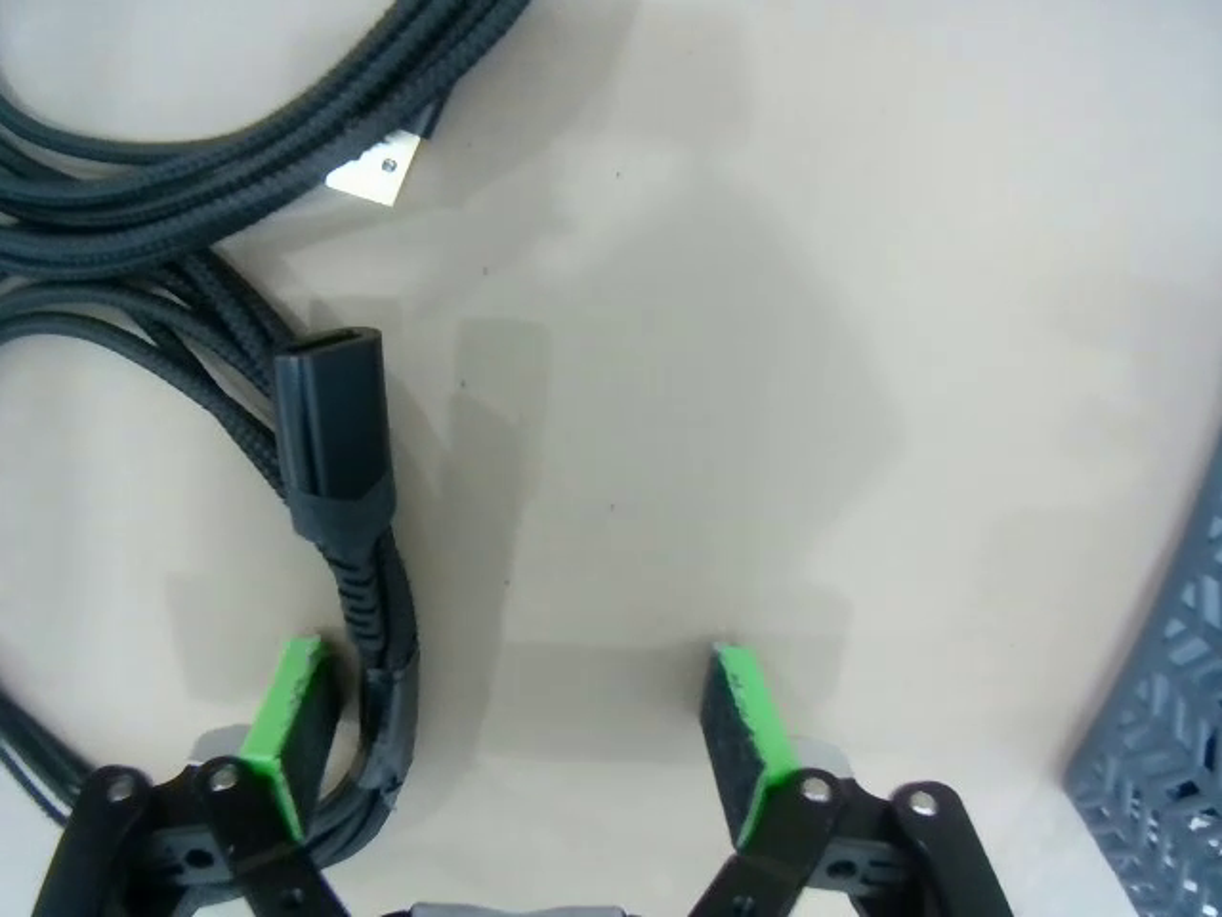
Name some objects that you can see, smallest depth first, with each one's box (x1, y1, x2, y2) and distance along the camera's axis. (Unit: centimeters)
1. black braided cable: [0, 0, 529, 865]; 8.8 cm
2. gray plastic basket: [1065, 447, 1222, 917]; 15.1 cm

